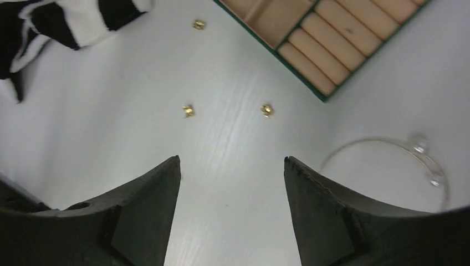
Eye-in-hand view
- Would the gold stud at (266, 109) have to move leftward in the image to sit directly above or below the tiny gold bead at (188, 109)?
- Yes.
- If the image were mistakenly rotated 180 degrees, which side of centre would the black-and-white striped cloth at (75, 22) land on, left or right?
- Right.
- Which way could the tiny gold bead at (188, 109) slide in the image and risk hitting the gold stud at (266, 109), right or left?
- Right.
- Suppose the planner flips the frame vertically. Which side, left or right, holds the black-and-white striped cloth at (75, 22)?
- Left.
